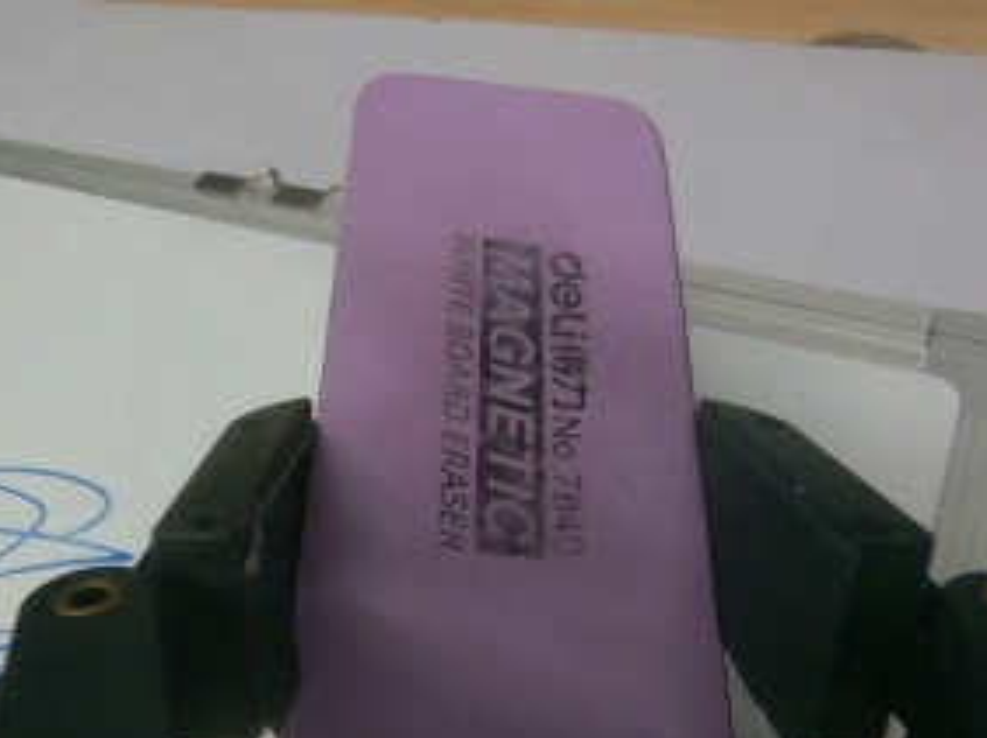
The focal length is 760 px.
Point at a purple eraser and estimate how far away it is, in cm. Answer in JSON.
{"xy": [505, 711], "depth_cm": 7.6}
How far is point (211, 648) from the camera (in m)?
0.068
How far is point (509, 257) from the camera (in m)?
0.091
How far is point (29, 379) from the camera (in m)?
0.231
